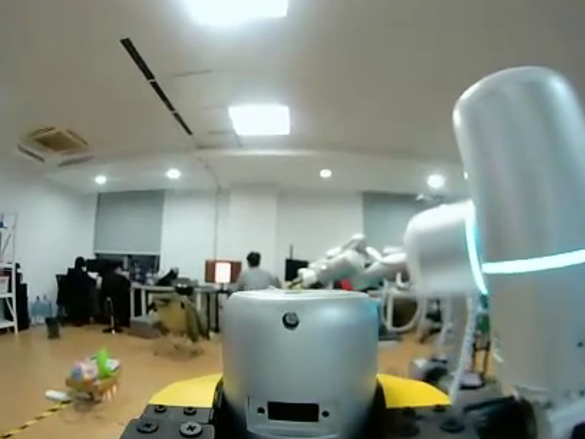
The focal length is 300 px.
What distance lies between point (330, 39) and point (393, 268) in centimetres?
162.8

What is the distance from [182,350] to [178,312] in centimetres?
63.0

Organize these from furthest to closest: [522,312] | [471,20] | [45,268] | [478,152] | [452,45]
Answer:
[45,268], [452,45], [471,20], [478,152], [522,312]

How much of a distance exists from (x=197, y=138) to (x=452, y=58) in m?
2.910

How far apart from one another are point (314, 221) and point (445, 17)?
366.5cm

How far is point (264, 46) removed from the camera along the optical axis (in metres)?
1.984

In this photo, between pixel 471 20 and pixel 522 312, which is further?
pixel 471 20

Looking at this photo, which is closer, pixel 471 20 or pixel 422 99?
pixel 471 20

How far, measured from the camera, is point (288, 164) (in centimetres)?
420.2

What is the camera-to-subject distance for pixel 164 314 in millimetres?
3192

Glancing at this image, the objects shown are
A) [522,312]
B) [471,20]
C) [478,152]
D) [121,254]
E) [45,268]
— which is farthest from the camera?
[121,254]

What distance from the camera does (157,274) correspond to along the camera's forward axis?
15.436ft

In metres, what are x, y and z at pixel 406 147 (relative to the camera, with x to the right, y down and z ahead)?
(1.440, -0.949, 3.624)

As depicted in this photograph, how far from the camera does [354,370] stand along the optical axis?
2.86 inches

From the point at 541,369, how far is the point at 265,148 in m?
3.891

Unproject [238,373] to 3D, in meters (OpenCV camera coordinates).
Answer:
(-0.015, 0.042, 0.075)

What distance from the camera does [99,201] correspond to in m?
4.855

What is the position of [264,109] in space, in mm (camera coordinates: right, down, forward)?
(-283, -1096, 2887)

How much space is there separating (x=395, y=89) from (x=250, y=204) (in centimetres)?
302.9

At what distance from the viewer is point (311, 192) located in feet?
16.102

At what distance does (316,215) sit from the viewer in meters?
4.839

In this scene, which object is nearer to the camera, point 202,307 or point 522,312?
point 522,312

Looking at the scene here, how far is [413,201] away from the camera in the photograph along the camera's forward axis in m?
4.877
